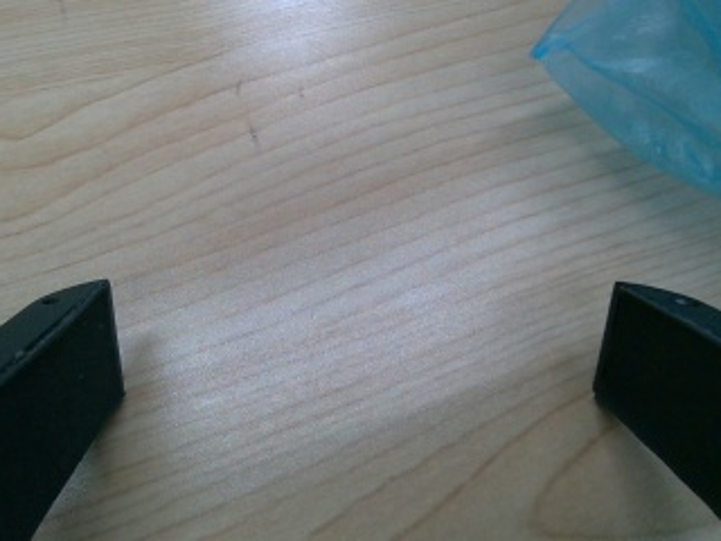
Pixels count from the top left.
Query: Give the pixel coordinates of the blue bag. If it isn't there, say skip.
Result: [681, 91]
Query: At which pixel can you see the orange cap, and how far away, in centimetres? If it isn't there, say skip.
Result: skip
